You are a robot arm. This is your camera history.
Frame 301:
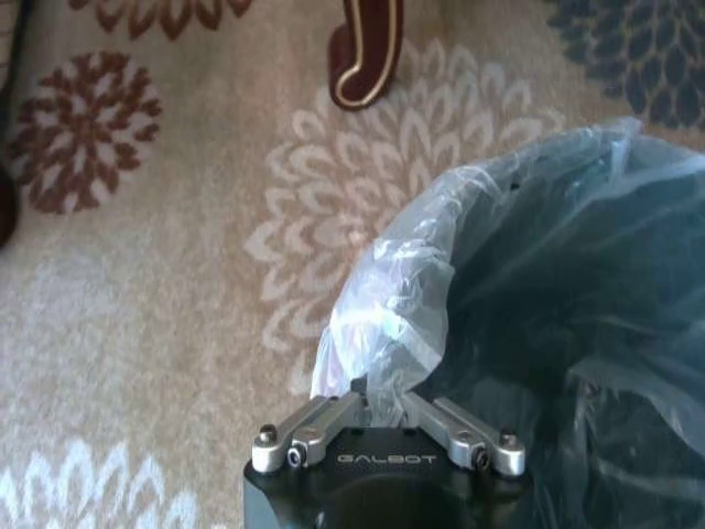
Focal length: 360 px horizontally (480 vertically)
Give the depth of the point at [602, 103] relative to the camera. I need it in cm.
49.6
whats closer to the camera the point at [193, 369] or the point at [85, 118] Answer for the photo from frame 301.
point at [193, 369]
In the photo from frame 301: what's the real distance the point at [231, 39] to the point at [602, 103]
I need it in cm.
55.9
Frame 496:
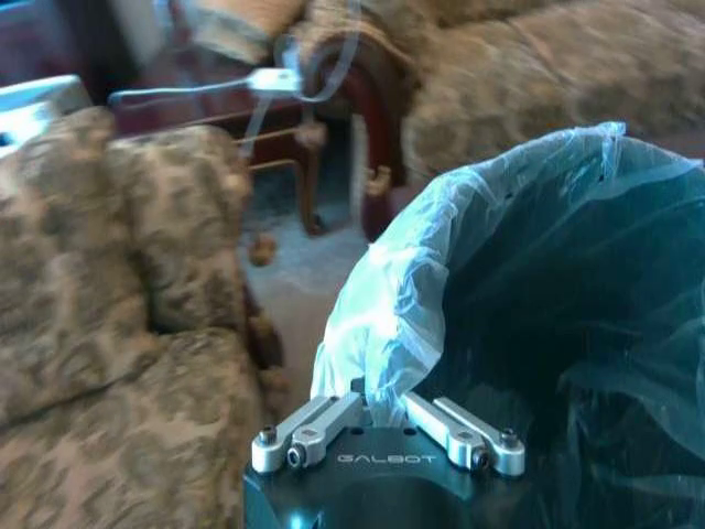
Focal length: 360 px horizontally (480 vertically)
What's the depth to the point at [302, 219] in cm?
153.2
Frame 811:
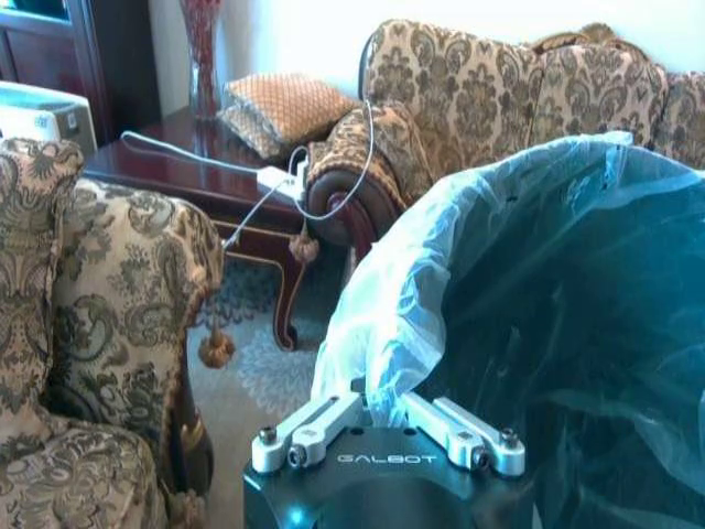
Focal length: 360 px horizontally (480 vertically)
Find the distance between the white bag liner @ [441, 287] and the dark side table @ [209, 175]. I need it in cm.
131.6
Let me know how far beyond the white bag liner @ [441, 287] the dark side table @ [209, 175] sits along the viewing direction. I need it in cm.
114.9
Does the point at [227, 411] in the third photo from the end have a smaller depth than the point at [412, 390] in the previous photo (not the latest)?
No
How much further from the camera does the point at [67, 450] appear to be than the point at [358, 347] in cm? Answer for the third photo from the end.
23.7
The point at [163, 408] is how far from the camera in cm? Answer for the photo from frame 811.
68.7
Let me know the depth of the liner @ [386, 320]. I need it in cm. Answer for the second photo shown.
16.7
